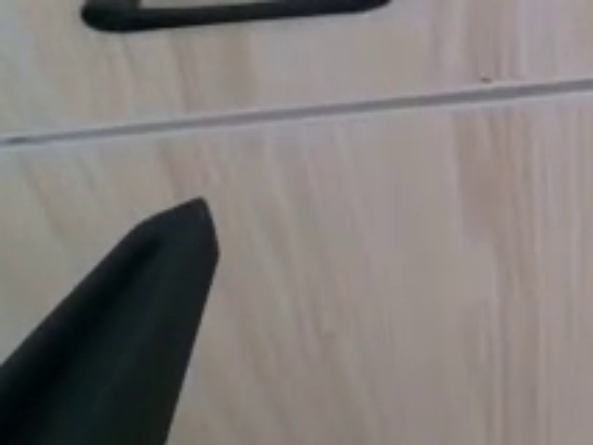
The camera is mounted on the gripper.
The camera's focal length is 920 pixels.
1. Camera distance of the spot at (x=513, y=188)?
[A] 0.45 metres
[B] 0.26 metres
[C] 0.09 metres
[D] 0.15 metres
[A]
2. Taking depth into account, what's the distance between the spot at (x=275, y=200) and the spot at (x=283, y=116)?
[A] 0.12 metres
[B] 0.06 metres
[B]
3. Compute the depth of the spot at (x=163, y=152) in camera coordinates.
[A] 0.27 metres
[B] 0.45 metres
[B]
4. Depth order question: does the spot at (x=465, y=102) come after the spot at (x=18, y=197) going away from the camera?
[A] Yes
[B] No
[B]
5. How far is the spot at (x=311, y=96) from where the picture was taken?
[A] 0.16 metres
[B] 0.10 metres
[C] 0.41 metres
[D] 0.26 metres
[C]
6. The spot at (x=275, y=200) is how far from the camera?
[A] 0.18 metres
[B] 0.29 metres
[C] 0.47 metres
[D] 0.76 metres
[C]
